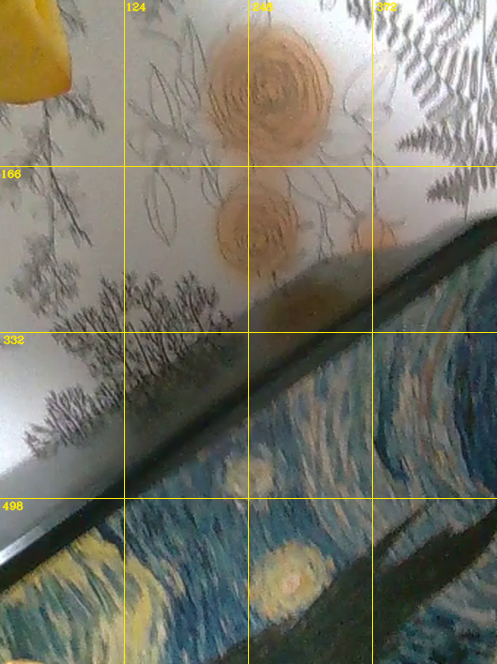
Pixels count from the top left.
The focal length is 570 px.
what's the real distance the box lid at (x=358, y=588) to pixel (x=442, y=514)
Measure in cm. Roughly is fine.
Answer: 2
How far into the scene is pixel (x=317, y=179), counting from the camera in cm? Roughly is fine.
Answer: 18
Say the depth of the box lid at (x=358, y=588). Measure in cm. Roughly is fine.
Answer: 10
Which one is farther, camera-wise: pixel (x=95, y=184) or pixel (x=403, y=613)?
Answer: pixel (x=95, y=184)
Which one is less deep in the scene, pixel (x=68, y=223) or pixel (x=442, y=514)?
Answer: pixel (x=442, y=514)
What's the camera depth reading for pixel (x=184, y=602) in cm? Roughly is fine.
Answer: 9
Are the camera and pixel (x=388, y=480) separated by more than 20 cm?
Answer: no
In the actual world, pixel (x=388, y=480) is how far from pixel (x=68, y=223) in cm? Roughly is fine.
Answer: 12
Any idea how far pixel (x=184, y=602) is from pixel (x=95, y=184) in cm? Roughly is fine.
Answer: 12
